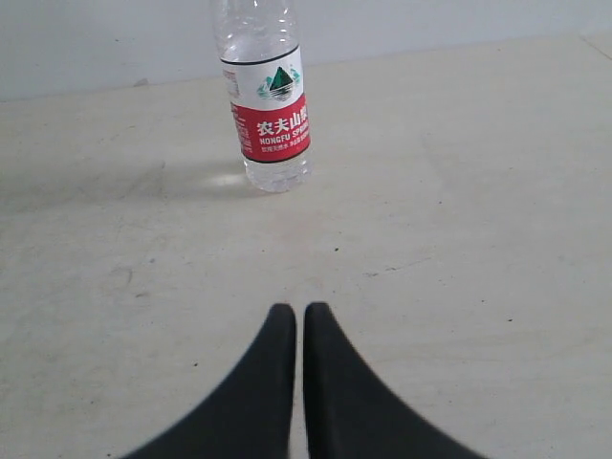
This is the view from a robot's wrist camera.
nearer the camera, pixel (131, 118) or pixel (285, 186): pixel (285, 186)
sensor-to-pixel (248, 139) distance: 403 mm
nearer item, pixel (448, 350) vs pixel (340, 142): pixel (448, 350)
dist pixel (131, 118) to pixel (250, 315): 368 mm
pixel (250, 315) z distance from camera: 327 mm
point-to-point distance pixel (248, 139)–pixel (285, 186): 57 mm
